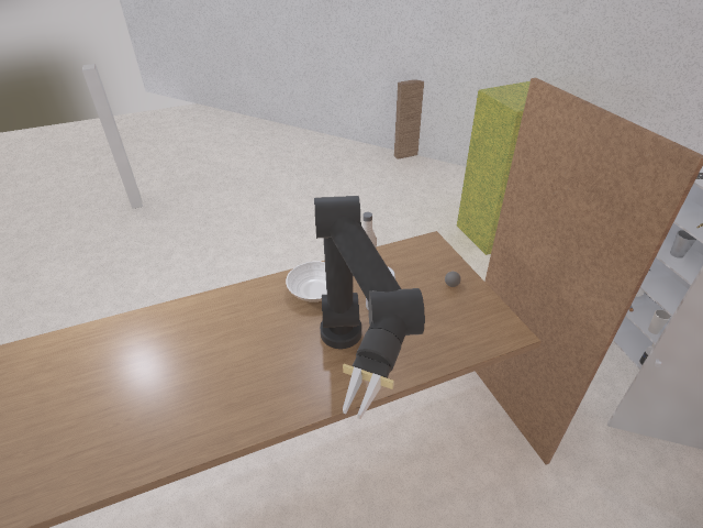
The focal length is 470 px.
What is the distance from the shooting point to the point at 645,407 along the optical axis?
2018mm

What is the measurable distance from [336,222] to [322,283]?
0.55 meters

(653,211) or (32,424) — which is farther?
(653,211)

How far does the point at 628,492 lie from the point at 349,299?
5.149 feet

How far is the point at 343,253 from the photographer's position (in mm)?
1017

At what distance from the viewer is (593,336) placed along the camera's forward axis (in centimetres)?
157.1

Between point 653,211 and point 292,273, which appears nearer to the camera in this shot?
point 653,211

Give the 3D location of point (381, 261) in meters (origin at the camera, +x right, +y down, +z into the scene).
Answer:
(0.063, -0.006, 0.985)

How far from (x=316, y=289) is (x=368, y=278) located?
0.59m

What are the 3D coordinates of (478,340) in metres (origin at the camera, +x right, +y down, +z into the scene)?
(0.367, 0.221, 1.365)

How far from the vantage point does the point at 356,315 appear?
4.213 ft

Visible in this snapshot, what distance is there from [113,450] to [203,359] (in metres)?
0.31

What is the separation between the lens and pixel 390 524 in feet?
6.06

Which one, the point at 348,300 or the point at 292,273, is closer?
the point at 348,300

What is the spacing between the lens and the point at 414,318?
0.91 meters

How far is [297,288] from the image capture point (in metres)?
1.53

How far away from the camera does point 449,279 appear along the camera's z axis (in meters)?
1.51
